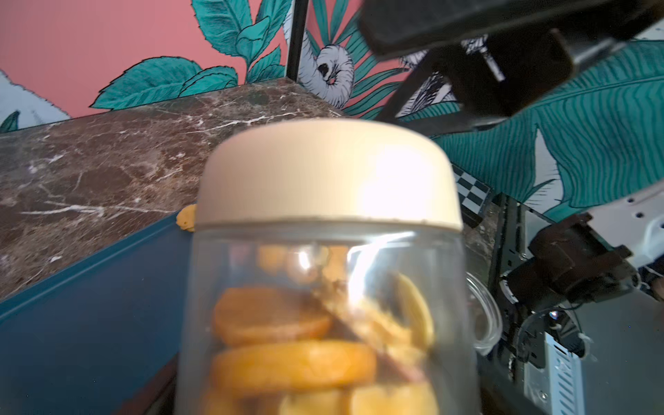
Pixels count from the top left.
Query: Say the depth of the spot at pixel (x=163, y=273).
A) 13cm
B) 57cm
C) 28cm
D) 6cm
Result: C
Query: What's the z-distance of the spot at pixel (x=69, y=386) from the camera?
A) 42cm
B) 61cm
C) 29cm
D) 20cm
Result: D
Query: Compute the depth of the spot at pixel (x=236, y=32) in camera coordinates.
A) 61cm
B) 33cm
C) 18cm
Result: A
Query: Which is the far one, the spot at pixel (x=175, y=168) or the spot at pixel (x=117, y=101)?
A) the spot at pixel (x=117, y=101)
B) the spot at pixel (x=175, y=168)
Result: A
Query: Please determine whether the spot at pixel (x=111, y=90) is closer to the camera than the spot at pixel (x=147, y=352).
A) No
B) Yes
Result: A
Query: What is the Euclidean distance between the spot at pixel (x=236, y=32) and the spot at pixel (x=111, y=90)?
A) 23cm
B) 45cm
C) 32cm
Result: C
